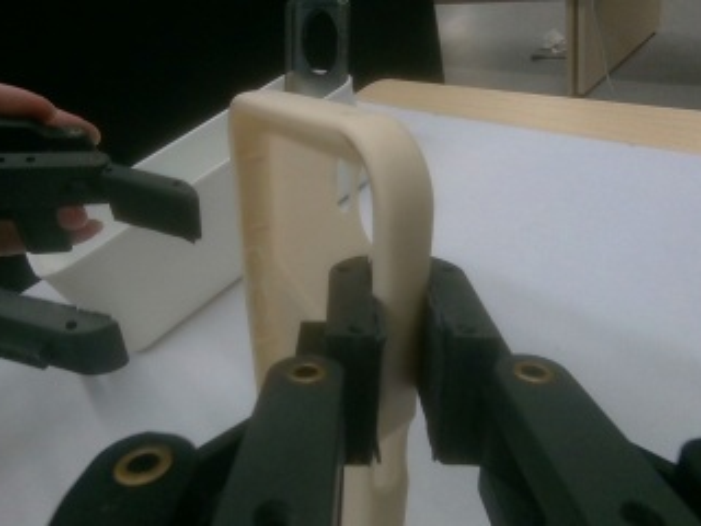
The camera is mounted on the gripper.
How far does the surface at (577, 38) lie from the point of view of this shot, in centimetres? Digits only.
163.4
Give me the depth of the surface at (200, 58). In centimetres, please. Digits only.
90.4
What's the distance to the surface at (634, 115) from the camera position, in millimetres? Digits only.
437
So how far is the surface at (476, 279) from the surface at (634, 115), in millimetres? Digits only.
261
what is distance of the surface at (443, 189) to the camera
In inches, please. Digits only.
15.7
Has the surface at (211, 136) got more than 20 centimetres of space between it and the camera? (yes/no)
Yes.
